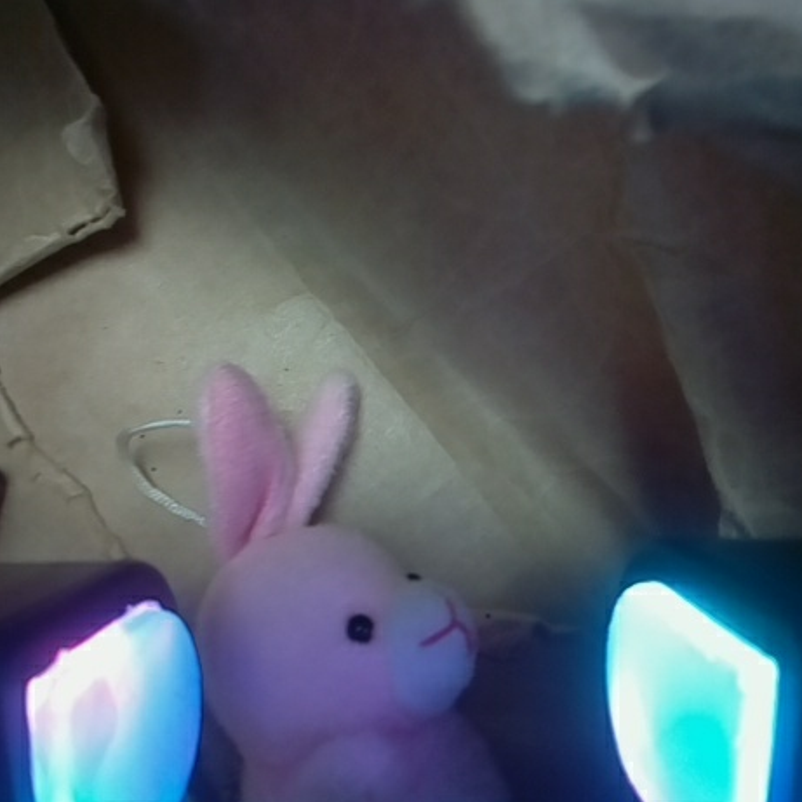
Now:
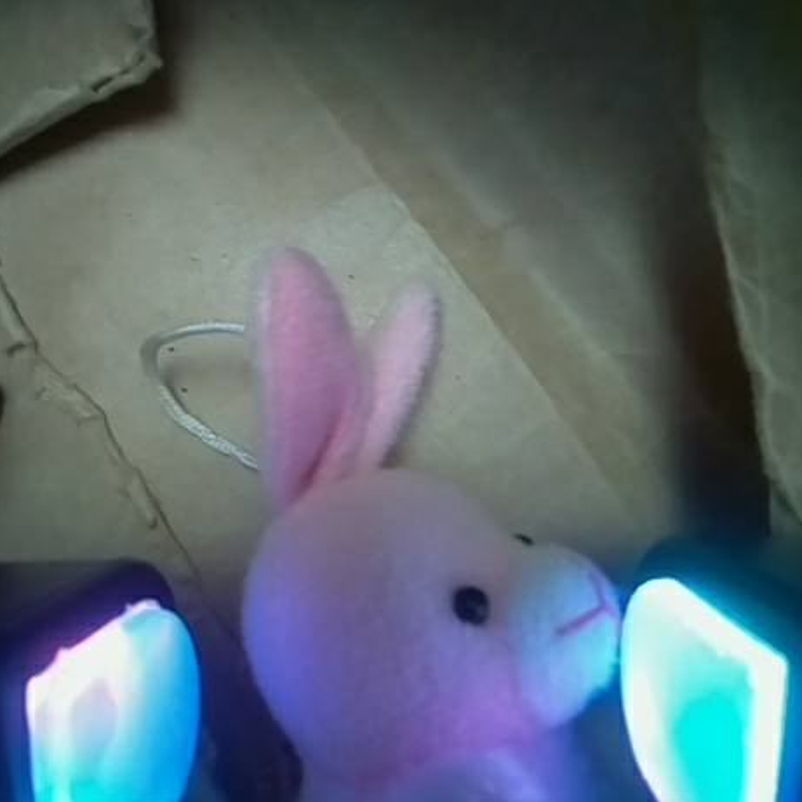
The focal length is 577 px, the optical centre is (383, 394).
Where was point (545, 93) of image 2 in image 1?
[433, 214]
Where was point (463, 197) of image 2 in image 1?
[375, 298]
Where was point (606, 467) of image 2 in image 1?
[505, 514]
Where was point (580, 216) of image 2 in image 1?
[469, 310]
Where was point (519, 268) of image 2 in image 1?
[424, 354]
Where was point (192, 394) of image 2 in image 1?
[160, 471]
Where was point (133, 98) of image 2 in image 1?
[104, 234]
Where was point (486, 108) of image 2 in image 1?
[389, 227]
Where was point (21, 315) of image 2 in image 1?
[19, 414]
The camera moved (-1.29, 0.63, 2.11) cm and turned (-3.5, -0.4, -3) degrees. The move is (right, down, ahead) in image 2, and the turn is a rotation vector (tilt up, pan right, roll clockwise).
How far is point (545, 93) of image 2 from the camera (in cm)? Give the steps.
Match in image 1: (433, 214)
Lens distortion: too large to triangulate
Depth by eye ~ 8.8 cm
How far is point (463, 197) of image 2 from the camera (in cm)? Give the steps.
Match in image 1: (375, 298)
Lens distortion: small
Without the rotation = (375, 298) rotated by (3.5, 0.4, 3) degrees = (385, 261)
Disparity in x = 385 - 463 = -78 px
Pixels from centre = 385 - 383 = 2 px
Depth = (focal length * move right - pixels from centre * move ahead) / disparity = (577 * (-1.29) - 2 * 2.11) / (-78) = (-744.33 - 4.22) / (-78) = -748.55 / (-78) = 9.6 cm
